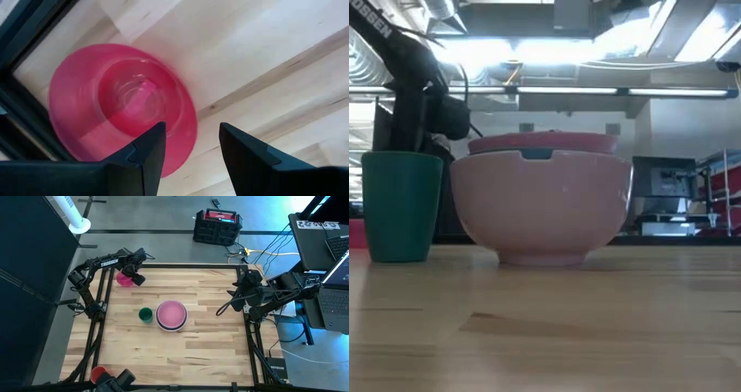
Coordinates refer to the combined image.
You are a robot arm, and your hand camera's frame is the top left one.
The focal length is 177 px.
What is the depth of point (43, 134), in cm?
19.1
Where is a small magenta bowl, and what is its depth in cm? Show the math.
Position in the image: (120, 103)
Opposite edges: (48, 91), (196, 122)
Span in the image = √((196 − 48)² + (122 − 91)²) = 151 px
Real span ≈ 14.3 cm
Depth = focal length × real span / span in the image = 177 × 14.3 / 151 = 16.8 cm
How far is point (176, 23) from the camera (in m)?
0.146
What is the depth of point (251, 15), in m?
0.136
